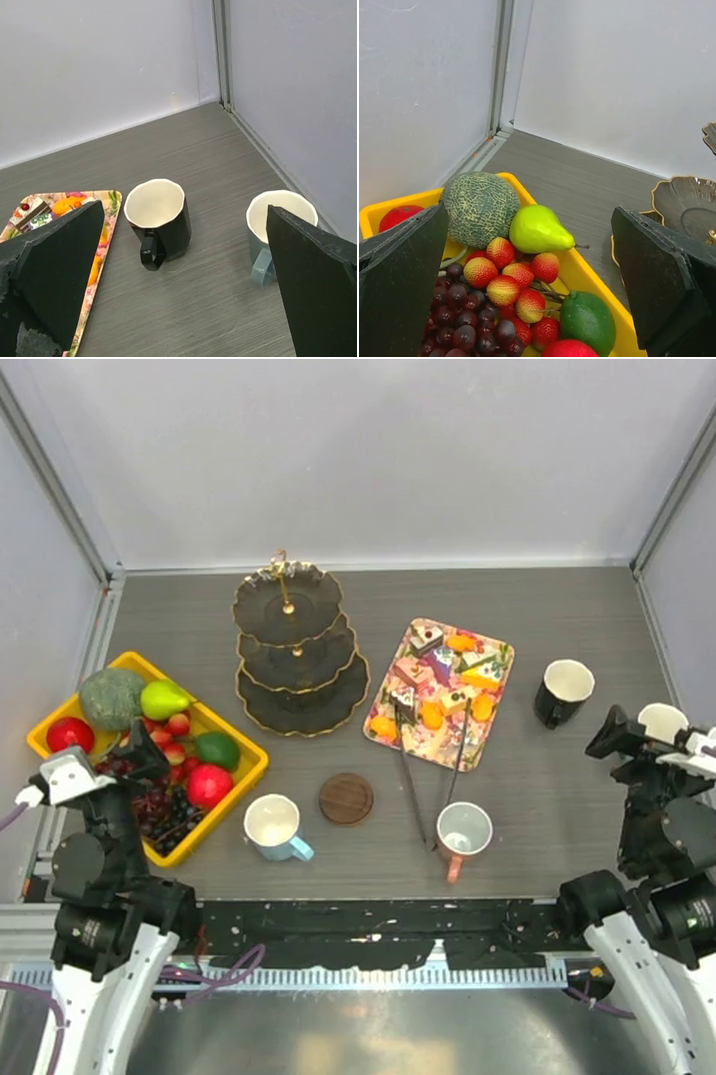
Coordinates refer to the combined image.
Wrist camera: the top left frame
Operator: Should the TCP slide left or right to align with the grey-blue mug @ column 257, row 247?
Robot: right
